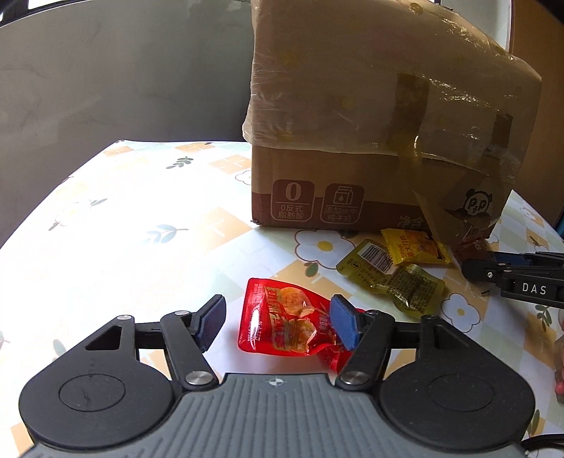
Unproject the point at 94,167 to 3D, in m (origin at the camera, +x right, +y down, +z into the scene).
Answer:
(-0.323, -0.125, 0.374)

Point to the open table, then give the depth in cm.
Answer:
(141, 226), 25.1 cm

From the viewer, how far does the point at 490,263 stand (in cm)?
17.7

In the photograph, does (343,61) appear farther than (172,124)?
No

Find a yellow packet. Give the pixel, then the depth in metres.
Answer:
(412, 247), 0.227 metres

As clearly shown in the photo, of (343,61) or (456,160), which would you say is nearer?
(343,61)

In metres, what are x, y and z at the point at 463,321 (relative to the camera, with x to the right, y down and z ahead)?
(0.156, 0.069, 0.173)

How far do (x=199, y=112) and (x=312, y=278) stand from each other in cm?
123.5

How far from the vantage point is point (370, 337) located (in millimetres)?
82

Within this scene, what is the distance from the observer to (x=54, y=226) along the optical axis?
0.802 feet

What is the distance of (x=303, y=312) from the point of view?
14.7 cm

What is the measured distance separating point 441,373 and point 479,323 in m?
0.177

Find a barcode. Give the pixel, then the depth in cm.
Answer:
[377, 258], 22.6 cm

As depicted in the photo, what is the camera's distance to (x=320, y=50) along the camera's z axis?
0.149 meters

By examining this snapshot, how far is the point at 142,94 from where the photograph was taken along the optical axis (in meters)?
0.880

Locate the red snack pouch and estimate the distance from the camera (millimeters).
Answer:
(286, 326), 141 millimeters

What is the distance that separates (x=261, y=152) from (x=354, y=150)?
75mm

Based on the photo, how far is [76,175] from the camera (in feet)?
1.160

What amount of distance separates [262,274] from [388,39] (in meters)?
0.208

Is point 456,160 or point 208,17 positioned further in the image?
point 208,17

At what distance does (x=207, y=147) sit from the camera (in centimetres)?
42.7
